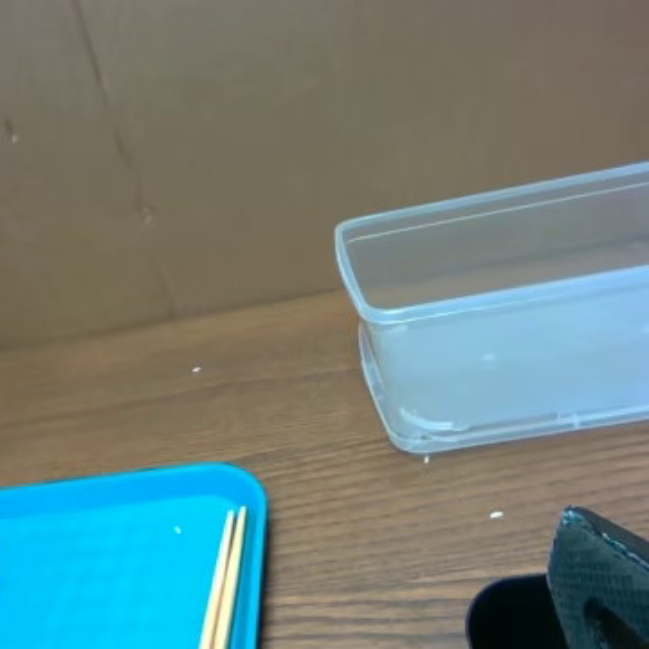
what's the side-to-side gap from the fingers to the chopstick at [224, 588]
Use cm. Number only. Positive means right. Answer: -2.4
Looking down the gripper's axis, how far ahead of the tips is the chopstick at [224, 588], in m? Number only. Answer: 0.147
